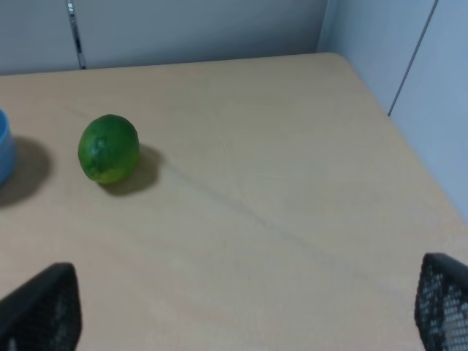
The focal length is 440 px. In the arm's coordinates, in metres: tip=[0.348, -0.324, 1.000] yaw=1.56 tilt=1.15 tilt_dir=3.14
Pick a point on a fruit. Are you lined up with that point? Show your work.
Fruit: pixel (110, 144)
Going straight down, the gripper lands: below the image
Gap right in the image ≈ -0.123 m
Gap up in the image ≈ 0.287 m
Image right, in the arm's axes = (cos(yaw), sin(yaw)) = (cos(1.56), sin(1.56)) = (0.011, 1.000)
Image up, in the arm's axes = (-sin(yaw), cos(yaw)) = (-1.000, 0.011)
Move = gap right * image right + gap up * image up = -0.123 * (0.011, 1.000) + 0.287 * (-1.000, 0.011) = (-0.288, -0.120) m
New position = tip + move = (0.348, -0.324) + (-0.288, -0.120) = (0.060, -0.444) m
Length of the move = sqrt((-0.288)^2 + (-0.120)^2) = 0.312 m
Lined up (within 0.02 m)? 0.312 >= 0.02, so no
